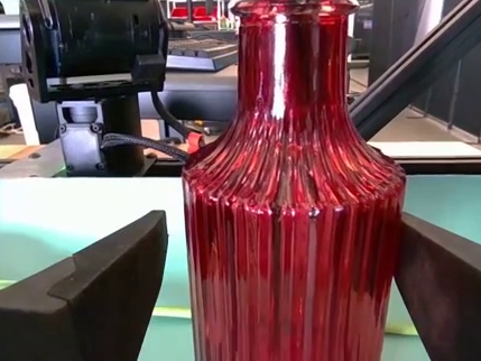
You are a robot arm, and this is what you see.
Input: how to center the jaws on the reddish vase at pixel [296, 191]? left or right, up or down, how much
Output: right: 2 mm and up: 22 mm
